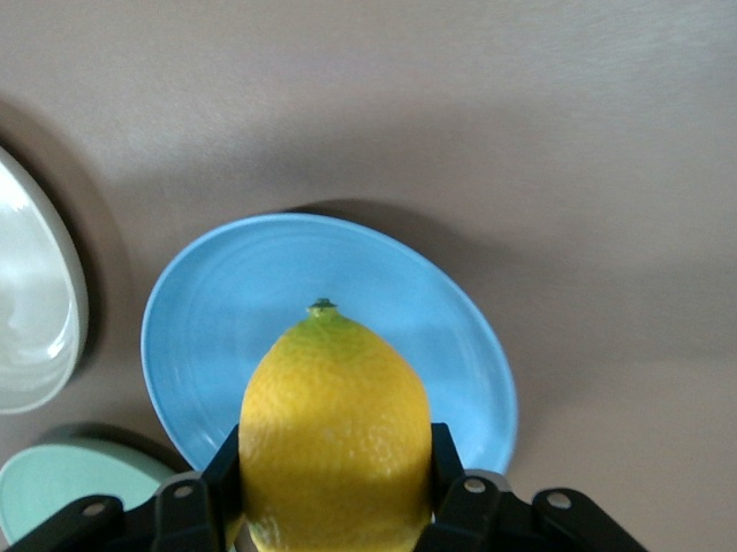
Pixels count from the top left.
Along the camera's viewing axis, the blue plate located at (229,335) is 251 mm out.
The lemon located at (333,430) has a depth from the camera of 122 mm.
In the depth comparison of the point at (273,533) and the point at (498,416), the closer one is the point at (273,533).
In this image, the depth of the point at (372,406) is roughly 127 mm.
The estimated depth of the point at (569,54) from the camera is 171 mm.
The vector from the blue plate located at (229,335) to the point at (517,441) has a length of 169 mm.
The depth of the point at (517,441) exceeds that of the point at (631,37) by 75 mm.
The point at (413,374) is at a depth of 145 mm.
